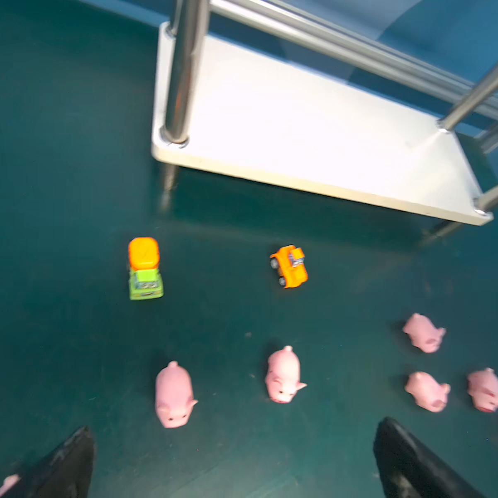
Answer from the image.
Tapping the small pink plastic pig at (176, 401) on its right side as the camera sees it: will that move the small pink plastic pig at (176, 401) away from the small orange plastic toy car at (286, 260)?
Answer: yes
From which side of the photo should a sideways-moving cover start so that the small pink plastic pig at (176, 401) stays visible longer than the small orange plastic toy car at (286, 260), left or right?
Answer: right
